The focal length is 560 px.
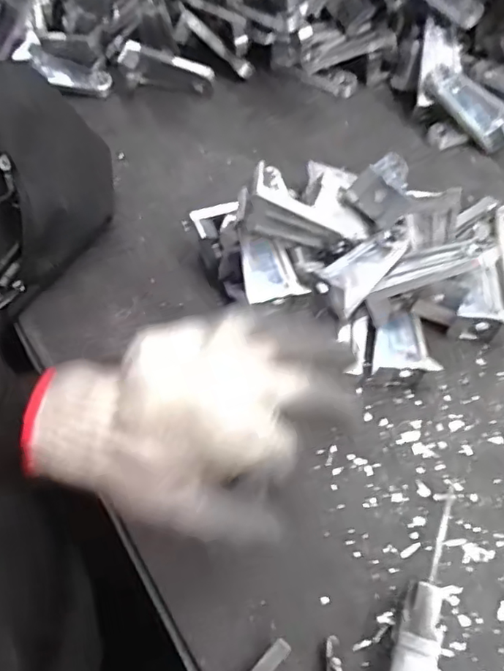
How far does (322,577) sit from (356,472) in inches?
2.96

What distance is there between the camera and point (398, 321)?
457mm

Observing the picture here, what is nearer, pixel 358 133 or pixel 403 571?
pixel 403 571

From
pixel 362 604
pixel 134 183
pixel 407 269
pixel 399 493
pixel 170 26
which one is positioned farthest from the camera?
pixel 170 26

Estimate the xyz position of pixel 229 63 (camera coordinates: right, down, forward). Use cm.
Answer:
(-2.6, -29.4, 62.1)

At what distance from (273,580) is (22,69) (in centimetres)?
50.6

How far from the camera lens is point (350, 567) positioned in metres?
0.366

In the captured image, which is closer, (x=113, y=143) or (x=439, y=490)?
(x=439, y=490)

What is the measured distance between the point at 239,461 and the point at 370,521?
0.159m

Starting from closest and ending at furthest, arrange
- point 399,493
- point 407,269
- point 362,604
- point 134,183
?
point 362,604 → point 399,493 → point 407,269 → point 134,183

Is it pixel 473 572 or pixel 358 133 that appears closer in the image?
pixel 473 572

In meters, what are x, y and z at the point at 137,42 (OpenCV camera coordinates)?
(-0.120, -0.303, 0.589)

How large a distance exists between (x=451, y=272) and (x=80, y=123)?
14.01 inches

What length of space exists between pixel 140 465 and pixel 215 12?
1.748ft

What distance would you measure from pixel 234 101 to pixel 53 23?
0.218m

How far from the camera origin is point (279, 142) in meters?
0.582

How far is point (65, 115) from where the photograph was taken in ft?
1.689

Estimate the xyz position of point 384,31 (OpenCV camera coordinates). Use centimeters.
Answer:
(13.4, -31.0, 59.9)

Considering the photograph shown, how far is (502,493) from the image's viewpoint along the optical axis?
392 millimetres

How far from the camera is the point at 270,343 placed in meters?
0.302

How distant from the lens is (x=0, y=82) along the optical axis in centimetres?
50.0

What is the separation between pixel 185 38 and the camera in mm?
631

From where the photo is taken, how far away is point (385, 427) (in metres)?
0.416
